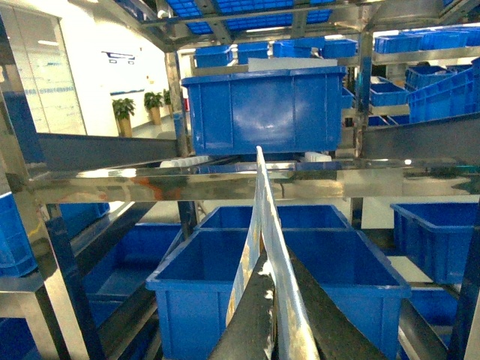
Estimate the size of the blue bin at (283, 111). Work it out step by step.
Physical size ~ 32.8 cm
Edge pixels: (190, 117), (340, 108)
Size in pixels = sqrt((340 - 190)**2 + (117 - 108)**2) = 150 px
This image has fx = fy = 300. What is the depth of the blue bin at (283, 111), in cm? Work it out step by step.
Distance from the camera = focal length * physical size / size in pixels = 300 * 32.8 / 150 = 65.6 cm
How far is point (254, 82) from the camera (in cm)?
63.7
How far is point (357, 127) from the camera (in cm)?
100.9
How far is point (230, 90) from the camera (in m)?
0.647
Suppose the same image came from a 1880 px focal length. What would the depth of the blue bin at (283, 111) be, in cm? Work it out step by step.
Distance from the camera = focal length * physical size / size in pixels = 1880 * 32.8 / 150 = 411.1 cm
